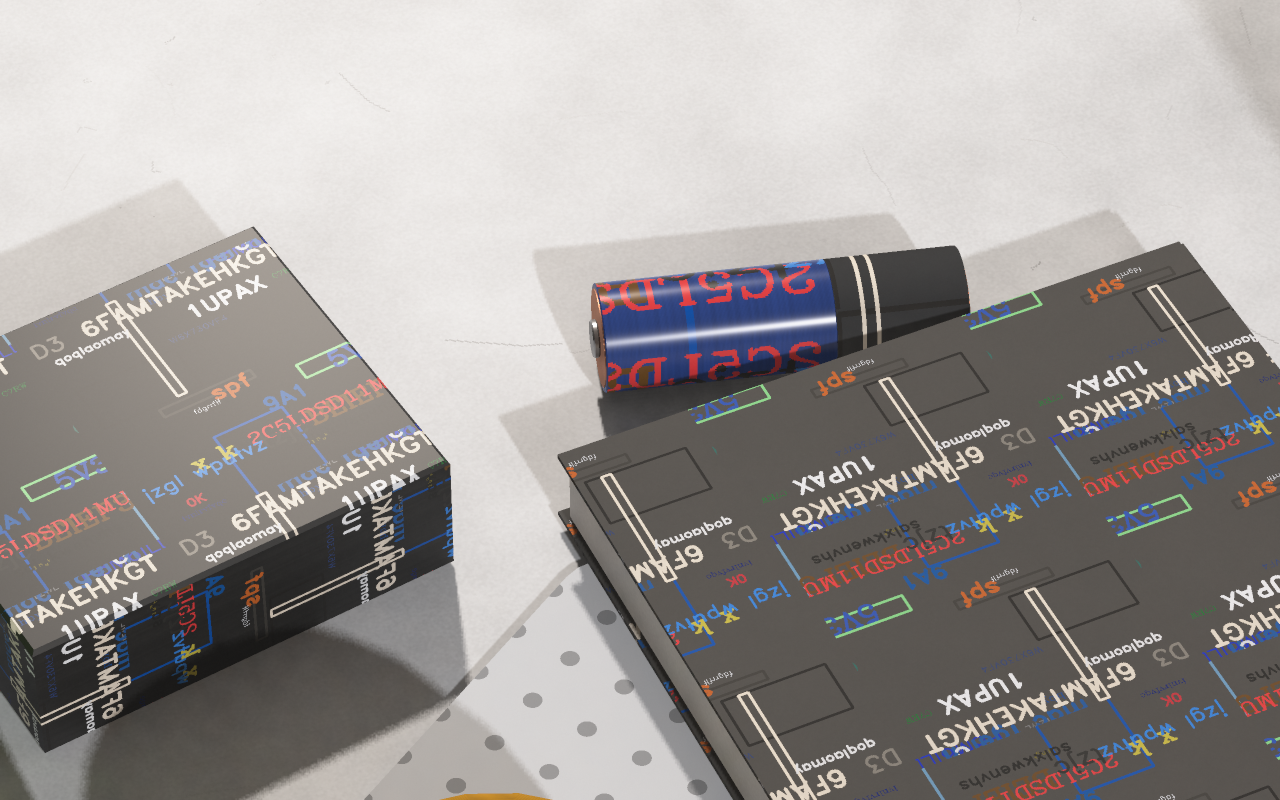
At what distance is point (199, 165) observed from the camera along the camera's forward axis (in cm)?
98.3

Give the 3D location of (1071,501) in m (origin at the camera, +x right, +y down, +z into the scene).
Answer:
(0.078, 0.018, 0.898)

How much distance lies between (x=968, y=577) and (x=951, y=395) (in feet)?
0.146

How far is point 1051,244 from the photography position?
969 millimetres

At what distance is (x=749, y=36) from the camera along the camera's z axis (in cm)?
101.0

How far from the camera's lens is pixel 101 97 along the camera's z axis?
3.270ft

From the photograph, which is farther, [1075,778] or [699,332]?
[699,332]

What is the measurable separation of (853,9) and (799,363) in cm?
11.0

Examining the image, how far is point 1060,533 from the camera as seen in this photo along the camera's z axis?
892 mm

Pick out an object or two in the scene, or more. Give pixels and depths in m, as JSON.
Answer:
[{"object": "battery", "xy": [767, 316], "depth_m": 0.930}]

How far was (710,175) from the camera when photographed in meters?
0.982

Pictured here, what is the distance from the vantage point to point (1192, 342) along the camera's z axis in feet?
3.035

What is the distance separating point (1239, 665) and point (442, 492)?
147 millimetres

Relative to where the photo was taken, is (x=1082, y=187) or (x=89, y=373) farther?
(x=1082, y=187)

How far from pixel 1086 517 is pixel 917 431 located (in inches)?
1.44

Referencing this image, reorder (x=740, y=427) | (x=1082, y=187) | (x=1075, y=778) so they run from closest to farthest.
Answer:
(x=1075, y=778), (x=740, y=427), (x=1082, y=187)

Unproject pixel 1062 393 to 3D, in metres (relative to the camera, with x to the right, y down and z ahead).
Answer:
(0.078, -0.001, 0.916)

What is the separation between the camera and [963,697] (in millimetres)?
866
